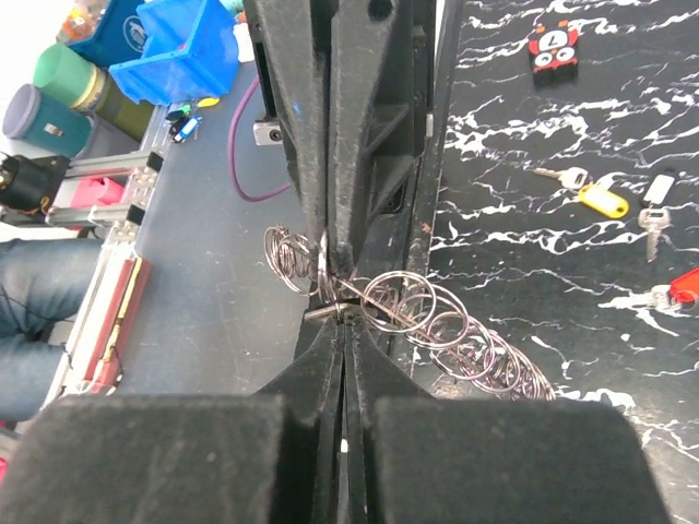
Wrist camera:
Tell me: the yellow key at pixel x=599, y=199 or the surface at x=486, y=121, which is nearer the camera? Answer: The yellow key at pixel x=599, y=199.
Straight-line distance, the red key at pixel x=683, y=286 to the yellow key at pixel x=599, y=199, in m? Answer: Approximately 0.112 m.
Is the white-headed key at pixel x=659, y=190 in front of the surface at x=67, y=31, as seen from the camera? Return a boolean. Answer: True
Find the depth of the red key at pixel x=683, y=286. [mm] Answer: Approximately 378 mm.
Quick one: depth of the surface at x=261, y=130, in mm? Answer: Approximately 193 mm.
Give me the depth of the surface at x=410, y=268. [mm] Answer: Approximately 507 mm.
